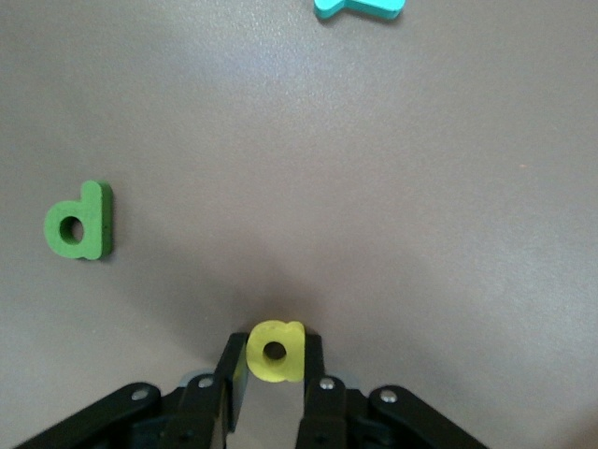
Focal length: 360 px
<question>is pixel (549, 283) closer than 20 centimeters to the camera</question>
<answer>yes</answer>
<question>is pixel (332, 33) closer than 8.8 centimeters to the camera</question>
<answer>no</answer>
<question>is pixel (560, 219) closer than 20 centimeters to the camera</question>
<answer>yes</answer>
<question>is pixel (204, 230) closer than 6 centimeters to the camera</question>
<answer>no</answer>
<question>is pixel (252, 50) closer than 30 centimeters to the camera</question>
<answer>yes</answer>
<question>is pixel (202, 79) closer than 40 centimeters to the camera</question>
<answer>yes</answer>
